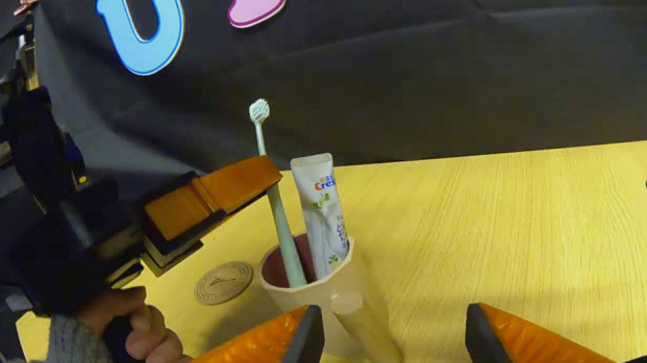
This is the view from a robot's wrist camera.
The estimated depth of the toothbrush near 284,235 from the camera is 0.243 m.
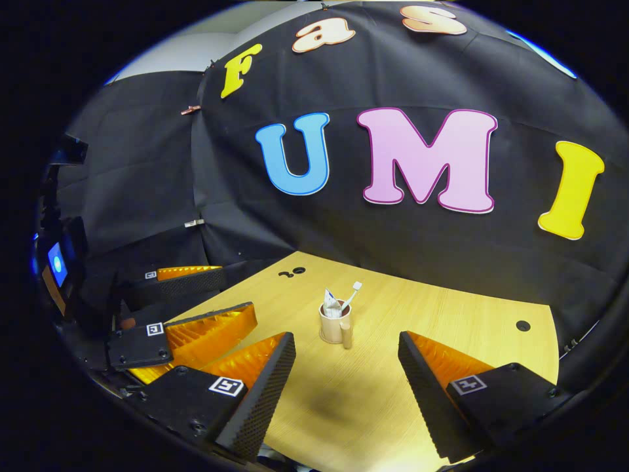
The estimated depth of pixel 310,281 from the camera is 0.598 m.
